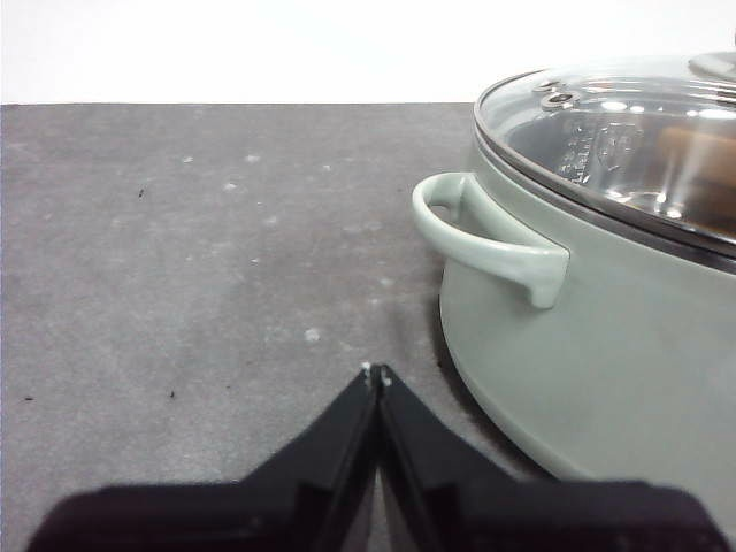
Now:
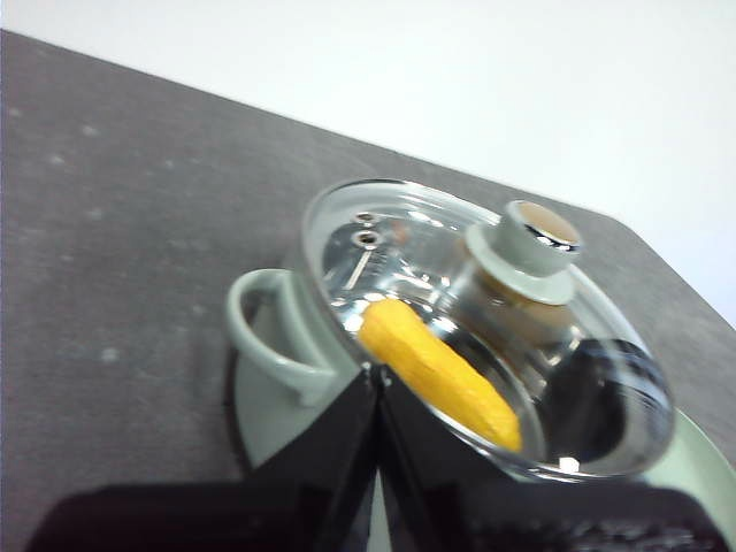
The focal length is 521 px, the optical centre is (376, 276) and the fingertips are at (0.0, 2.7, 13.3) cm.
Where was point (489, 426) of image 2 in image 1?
out of view
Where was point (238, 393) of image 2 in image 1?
[450, 341]
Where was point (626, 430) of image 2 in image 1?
out of view
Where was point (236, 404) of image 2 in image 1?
[451, 355]
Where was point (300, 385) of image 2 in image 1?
[525, 275]
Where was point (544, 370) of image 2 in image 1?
out of view
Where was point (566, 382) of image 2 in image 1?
out of view
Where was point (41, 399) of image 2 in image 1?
[258, 383]
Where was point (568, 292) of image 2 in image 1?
out of view
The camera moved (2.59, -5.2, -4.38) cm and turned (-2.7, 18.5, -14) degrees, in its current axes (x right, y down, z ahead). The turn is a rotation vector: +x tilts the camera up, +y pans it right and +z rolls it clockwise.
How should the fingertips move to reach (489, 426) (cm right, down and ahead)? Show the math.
Match in image 1: out of view, so can't triangulate
Depth by eye ≈ 30.9 cm
Right of the camera = (x − centre x) × depth ÷ focal length = (489 − 376) × 30.9 ÷ 521 = 6.7 cm
Down from the camera = (y − centre y) × depth ÷ focal length = (426 − 276) × 30.9 ÷ 521 = 8.9 cm
Offset = (right, down, depth) − fingertips = (6.7, 8.9, 30.9) − (0.0, 2.7, 13.3) = (6.7, 6.2, 17.6) cm
Between the fingers? no
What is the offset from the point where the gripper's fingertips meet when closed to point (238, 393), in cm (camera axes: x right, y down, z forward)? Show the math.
Match in image 1: (450, 341)
Lens distortion: small
With the camera's turn undone = (450, 341) rotated by (2.7, -18.5, 14) degrees = (267, 312)
Parallax in y = 312 − 393 = -81 px
Pixels from centre = 312 − 276 = 36 px
Depth = (focal length × move down − pixels from centre × move ahead) ÷ parallax = (521 × (-5.2) − 36 × (-4.38)) ÷ (-81) = (-2709.2 − (-157.68)) ÷ (-81) = -2551.52 ÷ (-81) = 31.5 cm
Right of the camera = (x − centre x) × depth ÷ focal length = (238 − 376) × 31.5 ÷ 521 = -8.3 cm
Down from the camera = (y − centre y) × depth ÷ focal length = (393 − 276) × 31.5 ÷ 521 = 7.1 cm
Offset = (right, down, depth) − fingertips = (-8.3, 7.1, 31.5) − (0.0, 2.7, 13.3) = (-8.3, 4.4, 18.2) cm
Between the fingers? no
